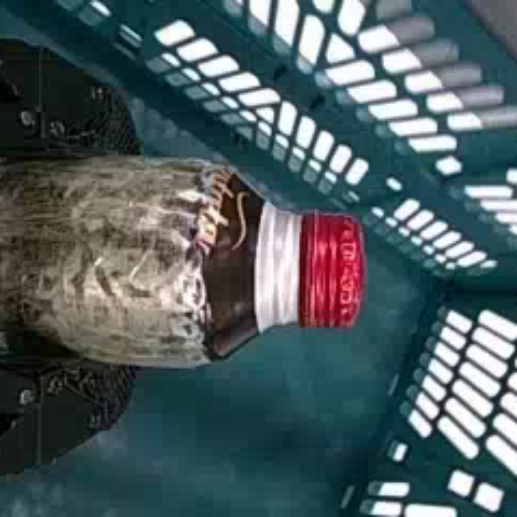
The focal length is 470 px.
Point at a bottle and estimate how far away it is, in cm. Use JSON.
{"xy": [100, 259], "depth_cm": 13.0}
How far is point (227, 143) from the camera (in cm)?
32.7
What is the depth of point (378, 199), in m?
0.32
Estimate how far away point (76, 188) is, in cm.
14.1
